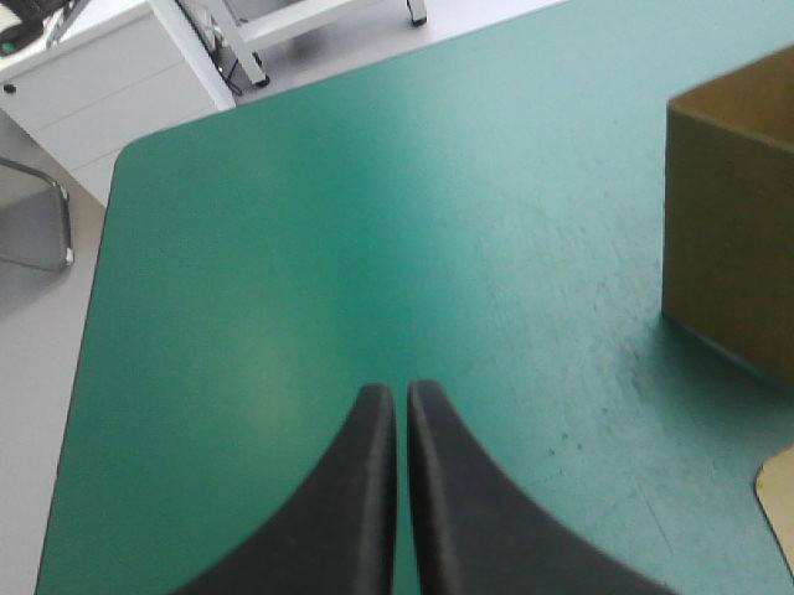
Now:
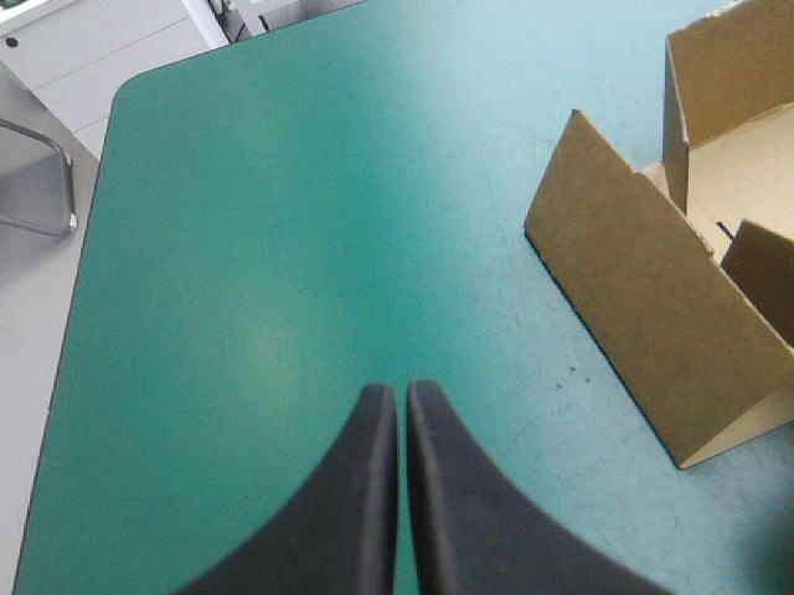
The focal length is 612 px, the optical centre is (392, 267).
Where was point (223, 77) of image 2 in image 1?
[226, 141]
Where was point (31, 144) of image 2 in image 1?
[28, 180]
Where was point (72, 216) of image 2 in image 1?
[69, 251]
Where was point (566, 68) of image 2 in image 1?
[551, 138]
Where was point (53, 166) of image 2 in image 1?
[50, 201]
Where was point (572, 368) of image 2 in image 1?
[564, 435]
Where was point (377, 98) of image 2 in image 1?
[374, 164]
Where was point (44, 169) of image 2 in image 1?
[40, 204]
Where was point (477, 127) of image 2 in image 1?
[469, 194]
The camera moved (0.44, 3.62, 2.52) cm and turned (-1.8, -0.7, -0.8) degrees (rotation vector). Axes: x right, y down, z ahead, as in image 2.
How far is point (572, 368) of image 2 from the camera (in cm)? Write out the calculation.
Same point in image 1: (564, 435)
Lens distortion: small
Corrected for the turn = (564, 435) rotated by (1.8, 0.7, 0.8) degrees = (568, 417)
Disparity in y = 417 - 368 = 49 px
Pixels from centre = 417 - 267 = 150 px
Depth = (focal length * move down - pixels from centre * move ahead) / disparity = (612 * 3.62 - 150 * 2.52) / 49 = (2215.44 - 378) / 49 = 1837.44 / 49 = 37.5 cm
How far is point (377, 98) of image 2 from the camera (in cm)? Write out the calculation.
Same point in image 1: (374, 164)
Lens distortion: small
Corrected for the turn = (374, 164) rotated by (1.8, 0.7, 0.8) degrees = (383, 144)
Disparity in y = 144 - 98 = 46 px
Pixels from centre = 144 - 267 = -123 px
Depth = (focal length * move down - pixels from centre * move ahead) / disparity = (612 * 3.62 - (-123) * 2.52) / 46 = (2215.44 - (-309.96)) / 46 = 2525.4 / 46 = 54.9 cm
